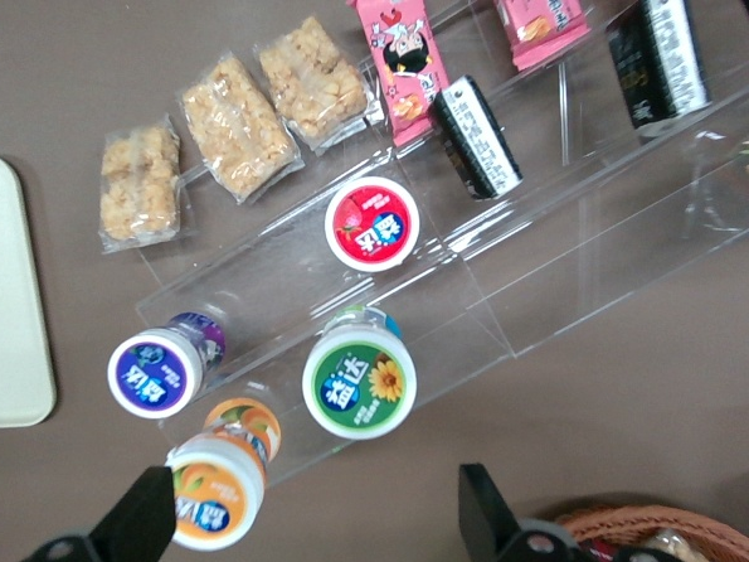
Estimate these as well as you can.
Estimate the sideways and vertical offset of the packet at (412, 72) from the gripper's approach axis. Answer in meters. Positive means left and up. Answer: -0.054, 0.199
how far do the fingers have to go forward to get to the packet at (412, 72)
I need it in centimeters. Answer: 23.6
